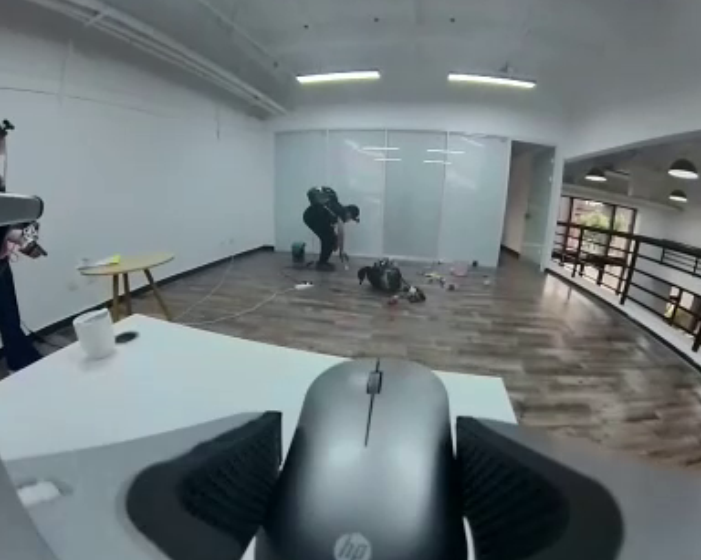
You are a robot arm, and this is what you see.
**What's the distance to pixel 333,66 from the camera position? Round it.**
Somewhere near 398 cm.

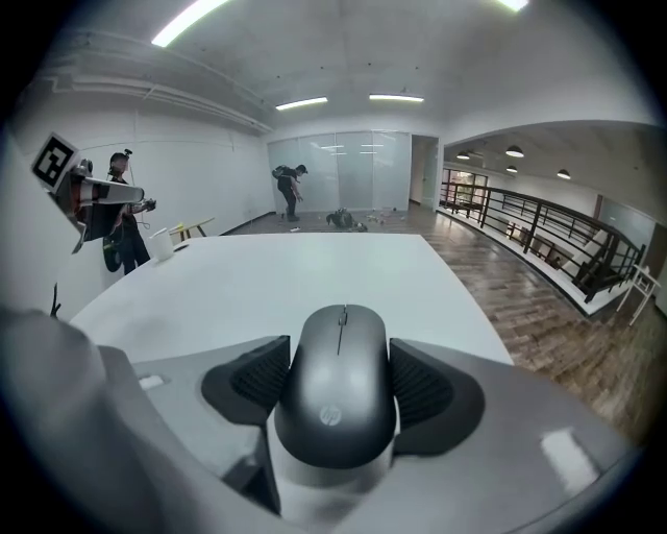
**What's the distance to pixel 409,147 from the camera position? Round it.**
Somewhere near 337 cm.

